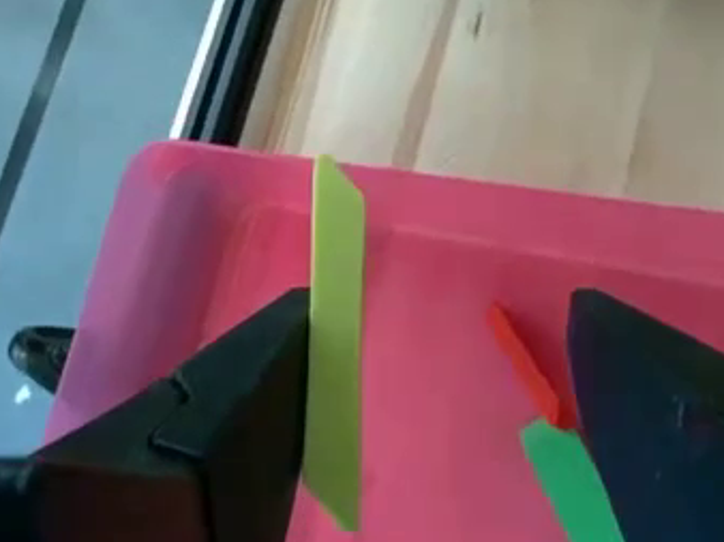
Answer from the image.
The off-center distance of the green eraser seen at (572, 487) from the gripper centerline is five centimetres to the right.
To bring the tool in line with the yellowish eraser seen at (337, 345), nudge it left.
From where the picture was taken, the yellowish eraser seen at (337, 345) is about ten centimetres away.
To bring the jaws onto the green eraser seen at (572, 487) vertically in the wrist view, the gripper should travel twelve centimetres down.
